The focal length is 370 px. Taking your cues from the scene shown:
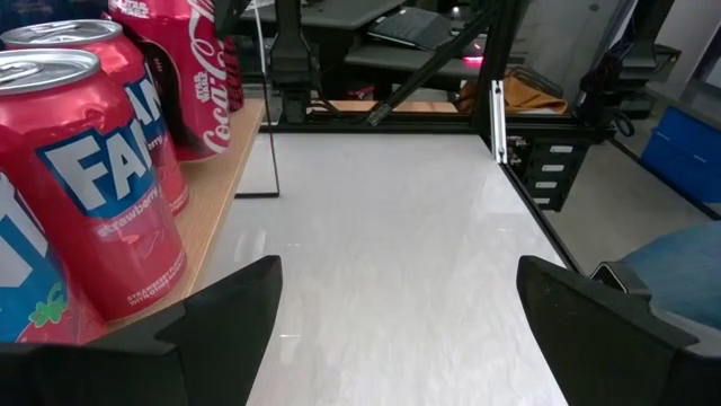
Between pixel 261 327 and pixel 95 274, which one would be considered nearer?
pixel 261 327

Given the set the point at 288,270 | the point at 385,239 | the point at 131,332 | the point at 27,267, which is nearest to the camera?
the point at 131,332

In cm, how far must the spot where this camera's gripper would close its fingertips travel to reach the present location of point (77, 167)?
12.6

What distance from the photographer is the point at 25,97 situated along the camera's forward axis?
125 mm

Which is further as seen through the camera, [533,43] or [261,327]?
[533,43]

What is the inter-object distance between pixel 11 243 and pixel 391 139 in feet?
2.032

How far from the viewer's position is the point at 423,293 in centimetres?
39.9

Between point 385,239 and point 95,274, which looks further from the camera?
point 385,239

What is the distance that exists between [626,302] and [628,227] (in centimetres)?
216.5

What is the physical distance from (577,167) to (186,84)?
2.516 ft

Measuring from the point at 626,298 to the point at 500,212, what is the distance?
1.526 ft

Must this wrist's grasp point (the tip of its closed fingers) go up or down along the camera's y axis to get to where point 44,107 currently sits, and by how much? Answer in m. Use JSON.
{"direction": "up", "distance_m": 0.054}

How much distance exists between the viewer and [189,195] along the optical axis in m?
0.279

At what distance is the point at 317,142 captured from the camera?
66.7 centimetres

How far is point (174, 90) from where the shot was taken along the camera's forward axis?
0.237 m

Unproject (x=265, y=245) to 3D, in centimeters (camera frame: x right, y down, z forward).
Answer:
(-12.2, 4.8, 45.2)

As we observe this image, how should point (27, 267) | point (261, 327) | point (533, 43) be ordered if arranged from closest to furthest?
point (261, 327)
point (27, 267)
point (533, 43)

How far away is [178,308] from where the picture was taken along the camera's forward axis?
0.070m

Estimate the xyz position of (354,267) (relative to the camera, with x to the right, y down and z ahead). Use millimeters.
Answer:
(-11, 72, 427)

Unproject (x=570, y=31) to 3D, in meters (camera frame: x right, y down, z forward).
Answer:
(1.433, -1.215, 2.501)

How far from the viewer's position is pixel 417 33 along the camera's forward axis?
1.050m

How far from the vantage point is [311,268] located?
1.387ft

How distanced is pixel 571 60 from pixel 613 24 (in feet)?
0.999

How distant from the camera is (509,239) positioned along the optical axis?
0.473 metres

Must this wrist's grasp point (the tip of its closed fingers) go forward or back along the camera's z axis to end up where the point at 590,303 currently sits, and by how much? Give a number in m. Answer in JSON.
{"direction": "back", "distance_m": 0.034}

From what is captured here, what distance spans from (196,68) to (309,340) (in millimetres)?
252

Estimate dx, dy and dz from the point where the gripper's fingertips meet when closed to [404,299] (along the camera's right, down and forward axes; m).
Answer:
(0.034, 0.081, 0.283)
